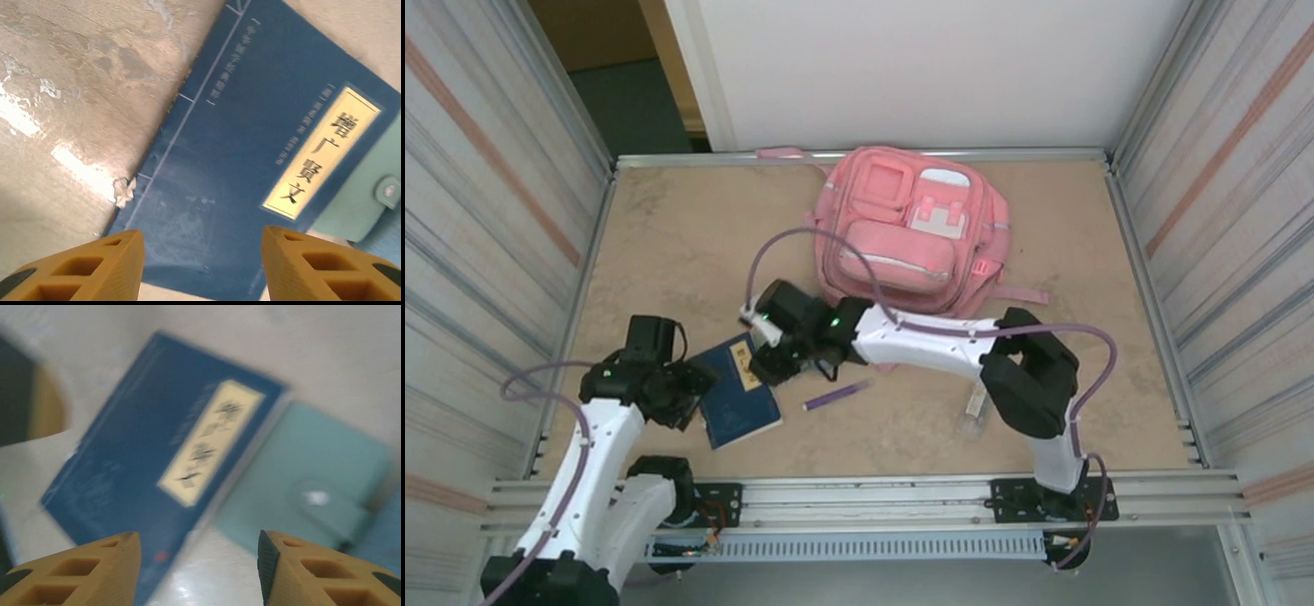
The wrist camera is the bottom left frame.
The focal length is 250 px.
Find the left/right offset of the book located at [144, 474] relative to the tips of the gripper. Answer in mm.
left 44 mm

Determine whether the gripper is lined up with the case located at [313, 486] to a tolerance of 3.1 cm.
no

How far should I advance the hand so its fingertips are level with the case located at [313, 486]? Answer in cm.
around 6.4 cm

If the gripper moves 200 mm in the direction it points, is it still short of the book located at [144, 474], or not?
no

